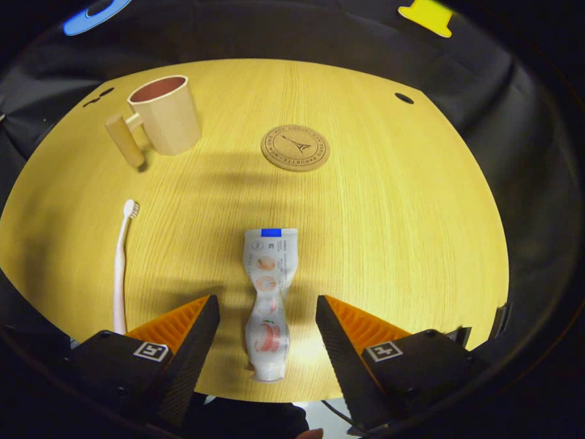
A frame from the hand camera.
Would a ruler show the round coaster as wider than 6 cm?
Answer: Yep.
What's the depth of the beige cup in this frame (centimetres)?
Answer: It's about 17.5 cm away.
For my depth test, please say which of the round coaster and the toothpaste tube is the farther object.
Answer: I'd go with the round coaster.
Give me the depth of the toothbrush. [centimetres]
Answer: 20.1 cm from the camera.
